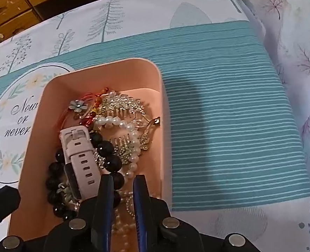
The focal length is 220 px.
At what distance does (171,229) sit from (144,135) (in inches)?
4.94

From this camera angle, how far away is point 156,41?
0.269 metres

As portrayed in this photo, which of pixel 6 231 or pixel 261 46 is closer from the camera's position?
pixel 6 231

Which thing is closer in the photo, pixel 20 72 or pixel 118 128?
pixel 118 128

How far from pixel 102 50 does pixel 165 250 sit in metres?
0.275

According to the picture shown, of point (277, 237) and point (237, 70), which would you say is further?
point (237, 70)

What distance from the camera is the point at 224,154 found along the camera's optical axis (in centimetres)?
18.0

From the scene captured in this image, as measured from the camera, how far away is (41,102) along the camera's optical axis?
20.0 cm

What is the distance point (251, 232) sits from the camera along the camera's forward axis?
14.4cm

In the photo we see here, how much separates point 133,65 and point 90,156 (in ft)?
0.334

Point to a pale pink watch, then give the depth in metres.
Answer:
(78, 159), 0.140 metres

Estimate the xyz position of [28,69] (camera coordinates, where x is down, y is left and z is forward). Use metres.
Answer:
(-0.101, 0.217, 0.317)

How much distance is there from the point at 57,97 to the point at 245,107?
199mm

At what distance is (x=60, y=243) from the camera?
0.204ft

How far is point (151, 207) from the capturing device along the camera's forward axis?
0.091 metres

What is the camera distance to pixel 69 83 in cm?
22.1

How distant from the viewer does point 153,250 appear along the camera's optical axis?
0.226 feet

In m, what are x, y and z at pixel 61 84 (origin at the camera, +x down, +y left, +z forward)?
(-0.047, 0.103, 0.218)
